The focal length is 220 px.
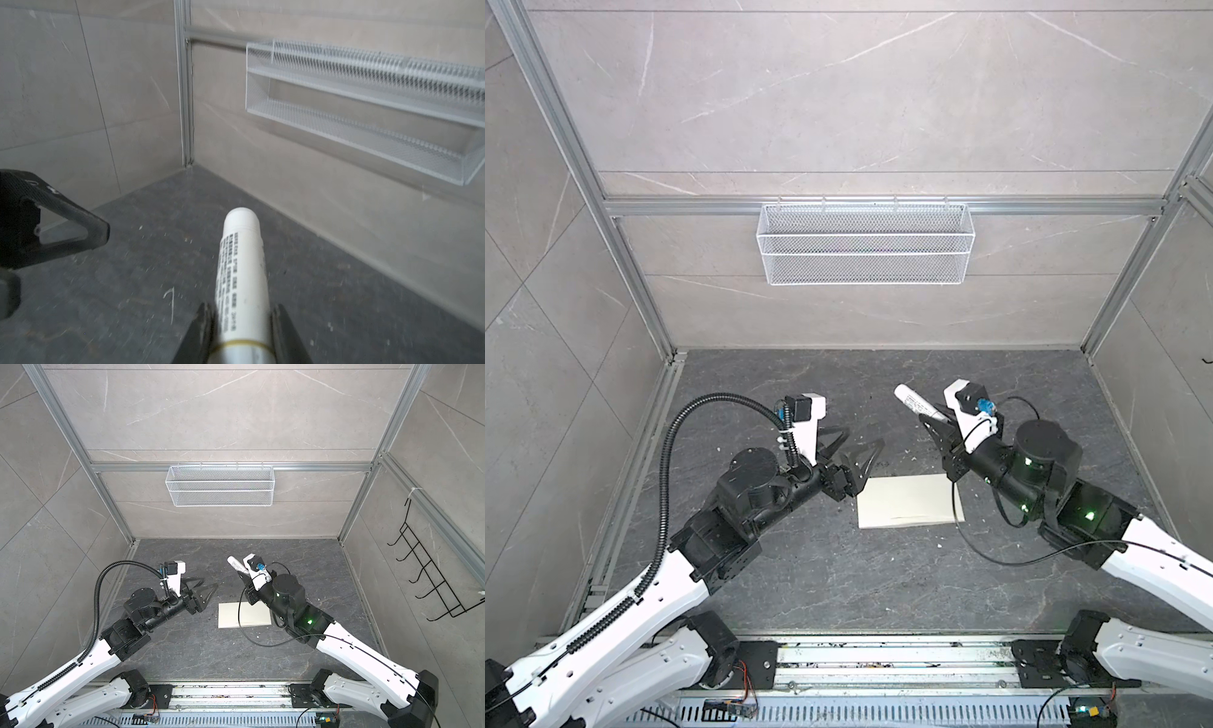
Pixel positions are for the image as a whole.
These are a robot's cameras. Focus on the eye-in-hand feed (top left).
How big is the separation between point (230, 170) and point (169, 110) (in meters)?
0.293

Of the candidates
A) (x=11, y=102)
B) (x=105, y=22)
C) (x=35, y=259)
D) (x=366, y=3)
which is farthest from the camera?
(x=105, y=22)

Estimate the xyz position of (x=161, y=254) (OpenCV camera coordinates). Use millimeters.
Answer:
(-192, 159, 524)

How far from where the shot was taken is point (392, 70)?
410 mm

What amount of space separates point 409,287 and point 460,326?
0.321ft

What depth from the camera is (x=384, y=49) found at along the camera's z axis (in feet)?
1.415

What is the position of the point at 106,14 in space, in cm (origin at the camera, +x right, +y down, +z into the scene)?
(-34.1, -39.5, 56.9)

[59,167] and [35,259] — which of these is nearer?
[35,259]

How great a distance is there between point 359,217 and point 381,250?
91 mm

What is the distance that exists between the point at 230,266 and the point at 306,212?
1.990ft

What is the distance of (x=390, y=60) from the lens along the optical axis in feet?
1.341

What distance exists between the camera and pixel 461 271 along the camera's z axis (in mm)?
472

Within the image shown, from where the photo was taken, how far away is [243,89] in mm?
676

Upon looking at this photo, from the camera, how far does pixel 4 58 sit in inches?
18.24

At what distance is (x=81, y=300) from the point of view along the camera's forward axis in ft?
1.379

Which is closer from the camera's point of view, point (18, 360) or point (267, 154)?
point (18, 360)

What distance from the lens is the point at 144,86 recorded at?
27.84 inches
